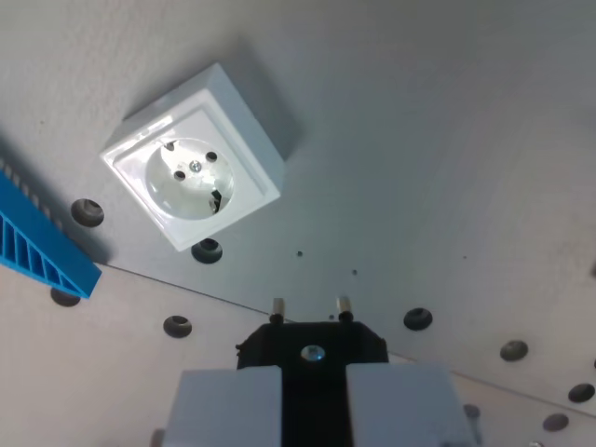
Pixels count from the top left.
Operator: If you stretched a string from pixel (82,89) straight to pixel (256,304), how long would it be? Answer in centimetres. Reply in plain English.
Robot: About 15.3 cm.
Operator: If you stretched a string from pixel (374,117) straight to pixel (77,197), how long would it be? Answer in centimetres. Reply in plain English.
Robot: About 16.5 cm.
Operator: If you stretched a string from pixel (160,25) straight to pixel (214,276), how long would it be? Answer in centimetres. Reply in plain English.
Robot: About 14.0 cm.
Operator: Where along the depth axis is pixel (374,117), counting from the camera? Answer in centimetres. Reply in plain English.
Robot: Depth: 29.9 cm.
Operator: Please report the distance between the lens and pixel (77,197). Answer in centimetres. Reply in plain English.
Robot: About 31.7 cm from the camera.
